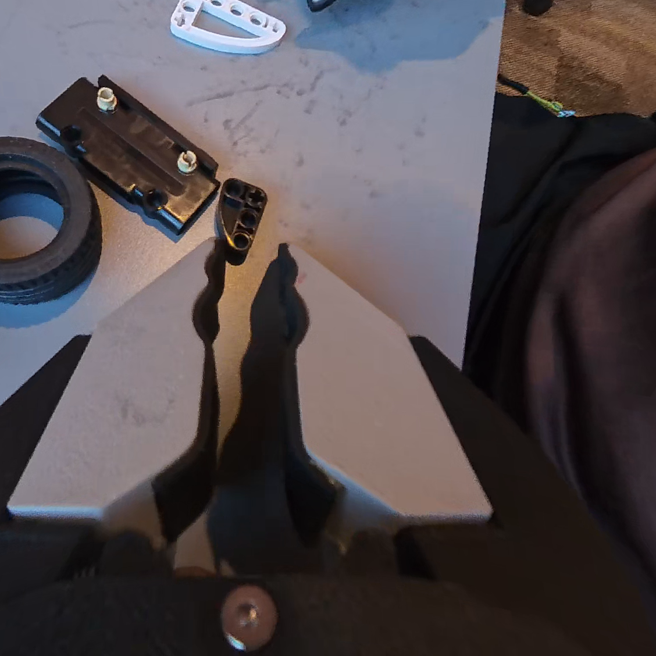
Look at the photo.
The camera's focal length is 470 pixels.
A string stretched from the spot at pixel column 169, row 277 to the spot at pixel column 479, row 126 would measure 155 mm.
The spot at pixel column 302, row 225 lies at roughly 163 mm from the camera.
The camera's distance to the spot at pixel column 179, row 426 comes out to 74 mm.
Going straight from the spot at pixel column 363, row 259 to the spot at pixel column 76, row 405 covers 116 mm.
